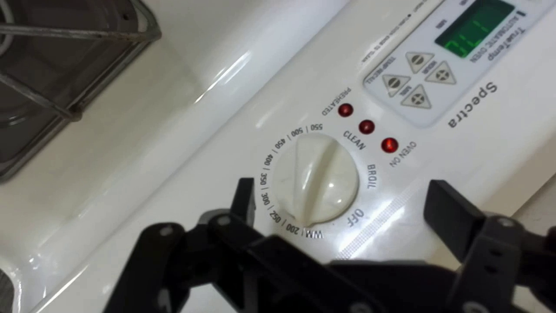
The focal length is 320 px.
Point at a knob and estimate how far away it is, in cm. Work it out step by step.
Location: (315, 177)
Opposite edges: (287, 211), (345, 149)
Size in the image = √((345 - 287)² + (211 - 149)²) = 85 px
Physical size ≈ 5.0 cm
Distance from the camera = focal length · physical size / size in the image = 320 · 5.0 / 85 = 18.8 cm
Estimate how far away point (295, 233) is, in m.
0.187
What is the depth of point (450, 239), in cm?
13.7
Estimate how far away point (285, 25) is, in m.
0.347
